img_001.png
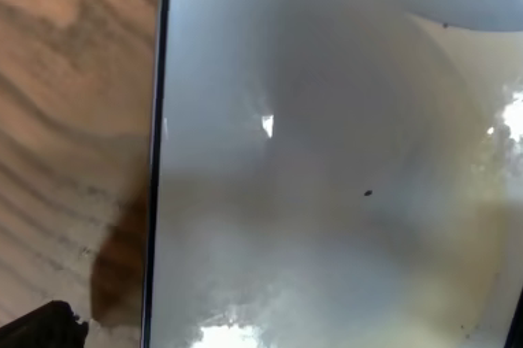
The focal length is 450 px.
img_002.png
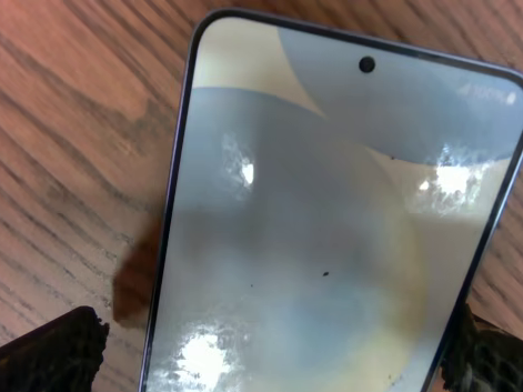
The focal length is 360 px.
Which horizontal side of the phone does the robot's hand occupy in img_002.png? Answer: left
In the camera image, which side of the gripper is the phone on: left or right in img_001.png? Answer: right
